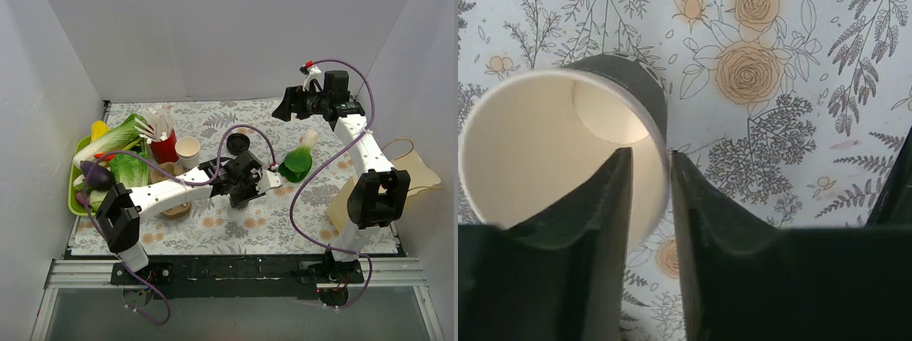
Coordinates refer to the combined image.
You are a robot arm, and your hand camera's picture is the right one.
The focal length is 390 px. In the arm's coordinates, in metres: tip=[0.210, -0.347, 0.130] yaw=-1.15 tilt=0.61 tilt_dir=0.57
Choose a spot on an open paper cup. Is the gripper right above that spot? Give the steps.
Open paper cup: at (542, 159)
Where the gripper would land: (670, 93)
Error right in the image ≈ -0.061 m
Error up in the image ≈ -0.021 m
Image right, in the arm's axes = (cos(yaw), sin(yaw)) = (cos(-1.15), sin(-1.15)) = (0.408, -0.913)
Image up, in the arm's axes = (-sin(yaw), cos(yaw)) = (0.913, 0.408)
Move = error right · image right + error up · image up = -0.061 · (0.408, -0.913) + (-0.021) · (0.913, 0.408) = (-0.044, 0.047) m
New position = tip + move = (0.210, -0.347) + (-0.044, 0.047) = (0.166, -0.300) m
Distance to move = √((-0.044)² + 0.047²) = 0.064 m
Lined up (within 0.02 m)? 0.064 ≥ 0.02, so no
